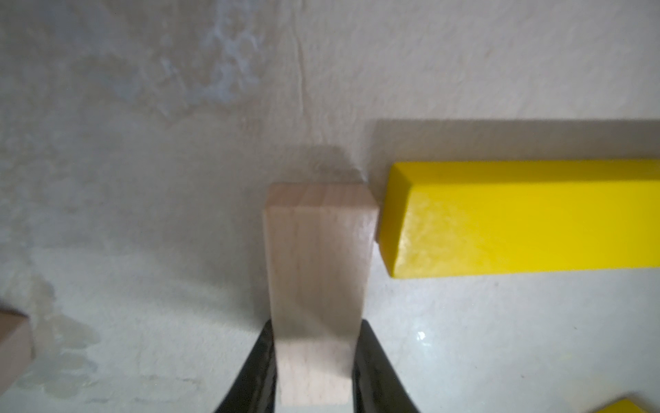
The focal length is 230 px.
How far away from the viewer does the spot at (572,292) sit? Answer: 9.3 cm
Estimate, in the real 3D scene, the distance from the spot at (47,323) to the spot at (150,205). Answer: 6.8 cm
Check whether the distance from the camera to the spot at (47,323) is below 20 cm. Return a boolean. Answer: True
